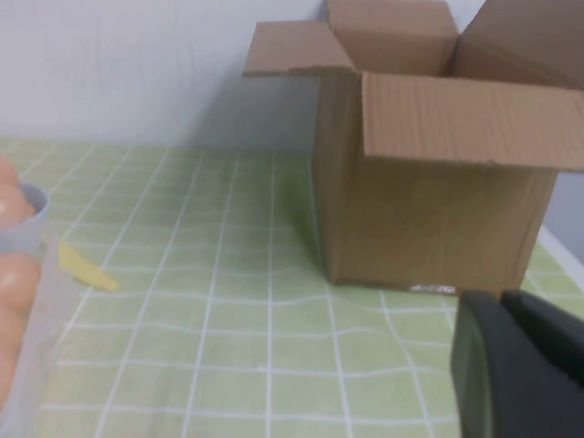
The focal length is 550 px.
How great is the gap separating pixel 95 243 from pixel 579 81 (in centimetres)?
41.6

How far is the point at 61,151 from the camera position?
0.714 m

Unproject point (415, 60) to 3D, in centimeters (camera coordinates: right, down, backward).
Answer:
(15.9, -20.0, -67.3)

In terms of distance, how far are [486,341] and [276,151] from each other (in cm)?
68.6

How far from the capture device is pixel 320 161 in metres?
0.595

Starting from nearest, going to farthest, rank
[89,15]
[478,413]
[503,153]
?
[478,413] → [503,153] → [89,15]

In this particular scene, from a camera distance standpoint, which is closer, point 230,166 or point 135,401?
point 135,401

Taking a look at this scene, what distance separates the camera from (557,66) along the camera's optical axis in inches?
16.74

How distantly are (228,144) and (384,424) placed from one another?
0.507 m

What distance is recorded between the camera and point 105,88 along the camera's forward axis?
72.9 centimetres

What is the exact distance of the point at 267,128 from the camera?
0.750 meters

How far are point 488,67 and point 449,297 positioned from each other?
251 millimetres

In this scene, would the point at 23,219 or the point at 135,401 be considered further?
the point at 23,219

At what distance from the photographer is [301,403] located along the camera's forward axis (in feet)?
1.124

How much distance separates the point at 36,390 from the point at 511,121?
32.5 centimetres

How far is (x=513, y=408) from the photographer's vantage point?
0.070 metres

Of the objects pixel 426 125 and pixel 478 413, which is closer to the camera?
pixel 478 413

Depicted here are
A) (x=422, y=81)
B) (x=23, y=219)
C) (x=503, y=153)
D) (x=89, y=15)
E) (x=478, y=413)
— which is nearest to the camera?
(x=478, y=413)

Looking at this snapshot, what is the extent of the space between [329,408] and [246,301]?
12.4 centimetres

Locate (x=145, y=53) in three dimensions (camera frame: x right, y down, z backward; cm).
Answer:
(-17.8, -22.0, -70.9)

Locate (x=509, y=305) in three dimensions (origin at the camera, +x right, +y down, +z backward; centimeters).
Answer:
(4.3, 1.5, -10.5)

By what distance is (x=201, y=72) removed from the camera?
718mm

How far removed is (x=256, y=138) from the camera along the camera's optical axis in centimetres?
75.7
